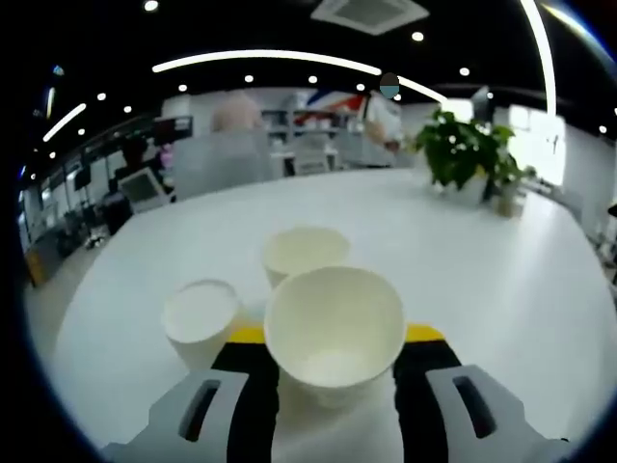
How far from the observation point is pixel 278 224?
42.3cm

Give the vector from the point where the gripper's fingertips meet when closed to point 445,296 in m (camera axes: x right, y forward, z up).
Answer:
(0.145, 0.091, -0.022)

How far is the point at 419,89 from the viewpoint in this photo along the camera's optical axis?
151.05 inches

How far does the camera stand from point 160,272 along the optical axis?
0.25m

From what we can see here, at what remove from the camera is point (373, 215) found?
0.46 meters

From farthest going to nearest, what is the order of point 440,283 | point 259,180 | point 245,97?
point 245,97, point 259,180, point 440,283

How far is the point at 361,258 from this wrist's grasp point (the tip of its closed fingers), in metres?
0.18

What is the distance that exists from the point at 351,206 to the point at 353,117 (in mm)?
5283

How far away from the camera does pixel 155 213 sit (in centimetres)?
56.2

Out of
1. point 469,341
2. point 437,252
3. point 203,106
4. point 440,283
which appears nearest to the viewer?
point 469,341

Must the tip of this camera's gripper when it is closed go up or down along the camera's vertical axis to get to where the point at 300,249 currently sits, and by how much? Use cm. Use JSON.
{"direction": "up", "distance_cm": 4.1}

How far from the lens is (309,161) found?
2610mm

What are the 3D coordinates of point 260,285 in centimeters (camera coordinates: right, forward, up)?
(-8.7, 24.6, -6.0)

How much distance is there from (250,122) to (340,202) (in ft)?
5.71

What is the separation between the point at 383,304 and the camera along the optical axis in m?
0.10

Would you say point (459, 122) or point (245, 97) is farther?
point (245, 97)

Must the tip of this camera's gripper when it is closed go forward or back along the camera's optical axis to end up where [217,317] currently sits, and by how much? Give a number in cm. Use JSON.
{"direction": "back", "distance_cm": 3.0}

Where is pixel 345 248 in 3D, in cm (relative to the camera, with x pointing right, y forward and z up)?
(1.2, 15.5, -0.8)

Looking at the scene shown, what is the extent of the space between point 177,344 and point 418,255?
320mm

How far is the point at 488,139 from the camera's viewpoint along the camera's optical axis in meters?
0.39

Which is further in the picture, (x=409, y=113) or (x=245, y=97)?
(x=409, y=113)

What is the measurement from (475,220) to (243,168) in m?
0.86

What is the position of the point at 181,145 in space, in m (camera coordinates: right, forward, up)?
(-0.618, 0.631, 0.385)

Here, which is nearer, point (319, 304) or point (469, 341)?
point (319, 304)

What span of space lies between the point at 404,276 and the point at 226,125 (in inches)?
79.65

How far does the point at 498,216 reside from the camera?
18.80 inches

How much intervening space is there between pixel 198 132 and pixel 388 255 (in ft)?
16.24
